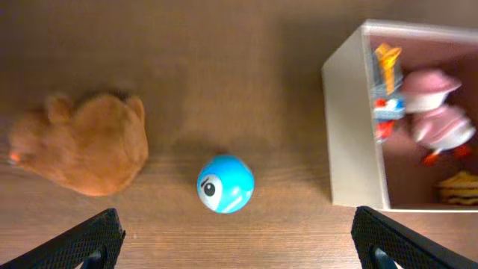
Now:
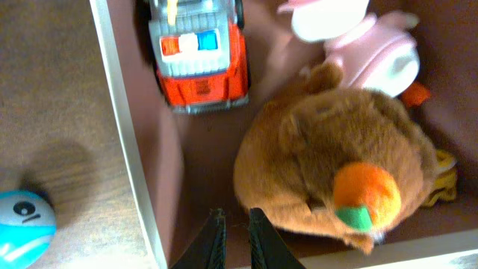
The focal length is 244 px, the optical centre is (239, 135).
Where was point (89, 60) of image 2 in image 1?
[281, 92]
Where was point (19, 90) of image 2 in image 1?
[235, 98]
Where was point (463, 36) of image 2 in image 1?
out of view
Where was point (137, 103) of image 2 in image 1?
[365, 114]
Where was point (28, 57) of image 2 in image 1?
[245, 82]
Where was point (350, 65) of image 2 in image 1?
[436, 125]
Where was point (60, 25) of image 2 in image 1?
[269, 70]
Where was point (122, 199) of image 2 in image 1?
[284, 182]
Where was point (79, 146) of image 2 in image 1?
[264, 141]
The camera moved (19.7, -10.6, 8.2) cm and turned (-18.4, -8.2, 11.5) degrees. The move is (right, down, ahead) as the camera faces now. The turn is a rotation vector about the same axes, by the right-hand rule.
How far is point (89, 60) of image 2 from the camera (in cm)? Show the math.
In image 1: (281, 92)
Lens distortion: small
Without the rotation = (281, 92) rotated by (18.4, 8.2, -11.5) degrees = (306, -13)
Shift in x = 306 - 89 = 217 px
Pixels from centre = 306 - 239 = 67 px
Depth = (focal length × move right - pixels from centre × move ahead) / shift = (244 × 19.7 - 67 × 8.2) / 217 = (4806.8 - 549.4) / 217 = 4257.4 / 217 = 19.6 cm
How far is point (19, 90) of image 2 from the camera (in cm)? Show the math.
In image 1: (235, 98)
Lens distortion: small
Without the rotation = (235, 98) rotated by (18.4, 8.2, -11.5) degrees = (255, 9)
Shift in x = 255 - 19 = 236 px
Pixels from centre = 255 - 239 = 16 px
Depth = (focal length × move right - pixels from centre × move ahead) / shift = (244 × 19.7 - 16 × 8.2) / 236 = (4806.8 - 131.2) / 236 = 4675.6 / 236 = 19.8 cm
